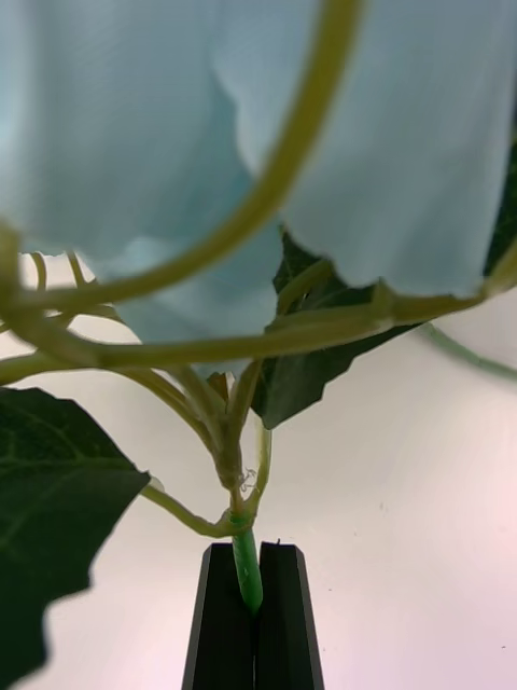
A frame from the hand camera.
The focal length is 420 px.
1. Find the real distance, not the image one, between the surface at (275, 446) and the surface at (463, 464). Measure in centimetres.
10.8
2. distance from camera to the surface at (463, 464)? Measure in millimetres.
237
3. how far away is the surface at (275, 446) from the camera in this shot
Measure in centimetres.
22.6
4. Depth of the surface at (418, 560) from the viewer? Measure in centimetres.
23.9
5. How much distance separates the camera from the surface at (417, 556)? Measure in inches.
9.4
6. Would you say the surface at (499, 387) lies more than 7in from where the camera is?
yep
